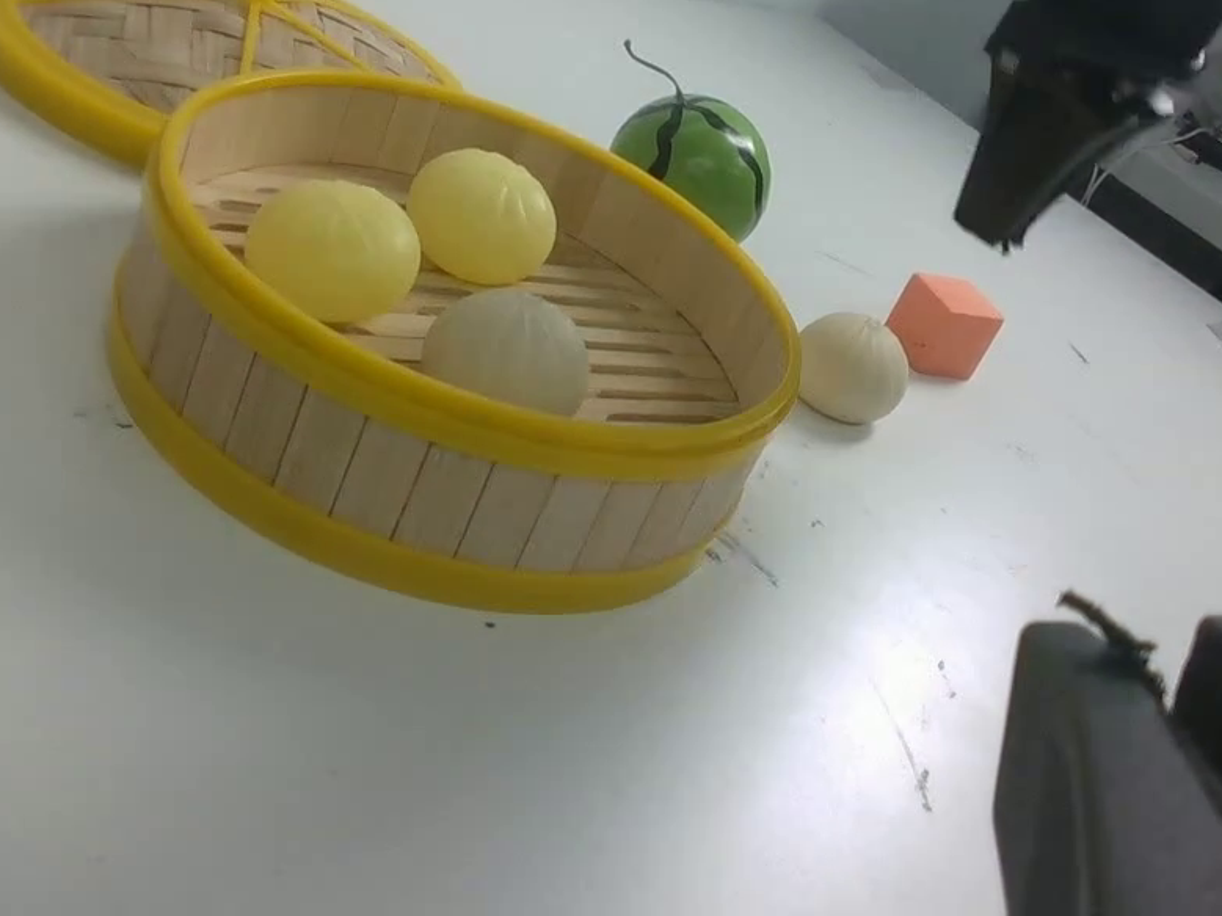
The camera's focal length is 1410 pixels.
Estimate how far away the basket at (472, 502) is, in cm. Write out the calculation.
True span: about 19.8 cm
Edge pixels: (140, 224), (748, 472)
Span in pixels = sqrt((748 - 140)^2 + (472 - 224)^2) = 657 px
Distance = focal length * true span / span in pixels = 1410 * 19.8 / 657 = 42.5 cm
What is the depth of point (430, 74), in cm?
69.0
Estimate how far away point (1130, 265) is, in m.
0.955
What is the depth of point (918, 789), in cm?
42.7
